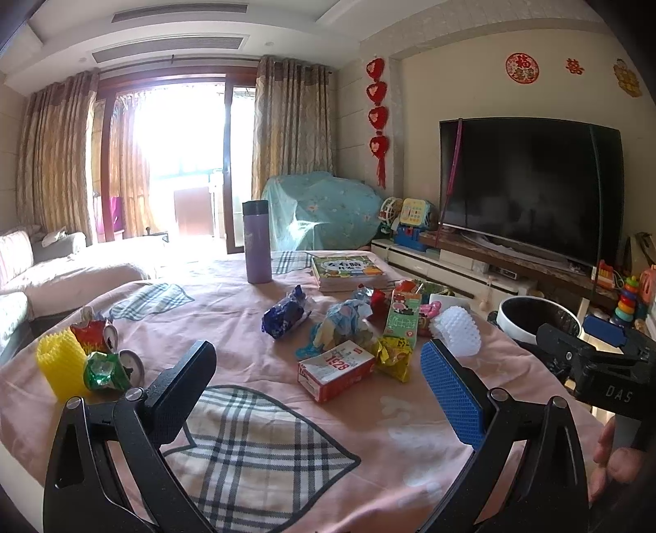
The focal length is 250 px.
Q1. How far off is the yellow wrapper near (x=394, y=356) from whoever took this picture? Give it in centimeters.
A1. Roughly 27.6 centimeters.

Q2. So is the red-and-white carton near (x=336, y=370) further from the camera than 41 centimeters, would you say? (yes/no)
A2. no

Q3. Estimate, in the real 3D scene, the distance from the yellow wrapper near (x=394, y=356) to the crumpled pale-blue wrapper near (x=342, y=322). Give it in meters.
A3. approx 0.081 meters

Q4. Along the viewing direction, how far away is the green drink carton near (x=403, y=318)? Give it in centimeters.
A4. Maybe 34.3 centimeters.

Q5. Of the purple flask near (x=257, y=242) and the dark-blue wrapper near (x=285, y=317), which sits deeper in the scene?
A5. My answer is the purple flask.

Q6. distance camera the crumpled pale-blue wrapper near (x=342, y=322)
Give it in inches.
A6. The depth is 12.7 inches.

